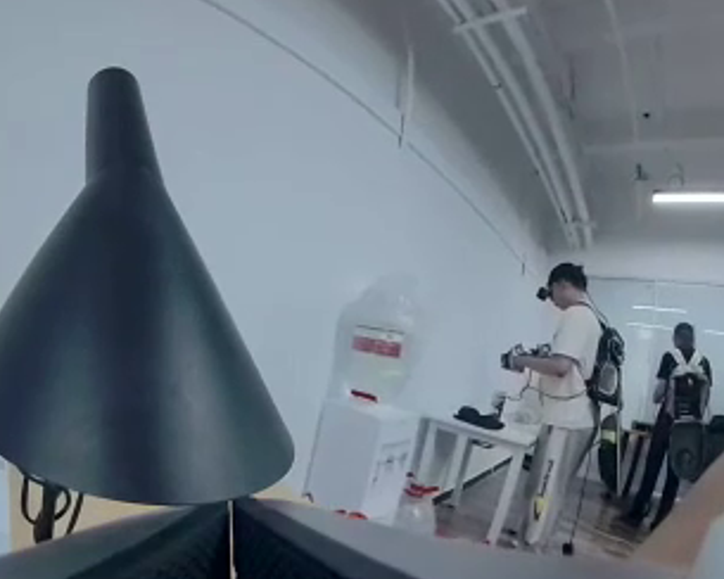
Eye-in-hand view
Looking at the surface at (492, 312) and the surface at (271, 67), the one further back is the surface at (492, 312).
From the viewpoint of this photo, the surface at (452, 269) is 8 ft away.
Of the two, the surface at (103, 22) and the surface at (390, 490), the one nearest the camera is the surface at (103, 22).
The distance from the camera to the surface at (504, 331) is 11 ft.
Going straight from the surface at (103, 22) to the surface at (452, 269) covers 7 ft.
The range from the camera to the surface at (357, 285) is 5 ft.
